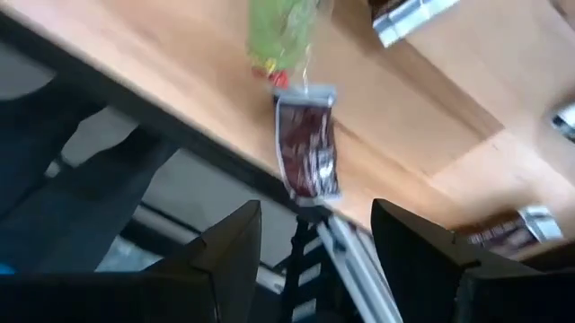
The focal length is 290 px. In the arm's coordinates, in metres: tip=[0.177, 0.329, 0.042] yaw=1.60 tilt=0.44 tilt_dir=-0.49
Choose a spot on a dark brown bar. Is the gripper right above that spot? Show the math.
Dark brown bar: pixel (306, 147)
Going straight down, the gripper lands at: (335, 149)
Error right in the picture ≈ -0.013 m
Error up in the picture ≈ 0.002 m
Picture right, in the arm's axes = (cos(yaw), sin(yaw)) = (cos(1.60), sin(1.60)) = (-0.029, 1.000)
Picture up, in the arm's axes = (-sin(yaw), cos(yaw)) = (-1.000, -0.029)
Move = error right × picture right + error up × picture up = -0.013 × (-0.029, 1.000) + 0.002 × (-1.000, -0.029) = (-0.002, -0.013) m
New position = tip + move = (0.177, 0.329) + (-0.002, -0.013) = (0.175, 0.316) m
Length of the move = √((-0.002)² + (-0.013)²) = 0.013 m
Lined up (within 0.02 m)? 0.013 < 0.02, so yes
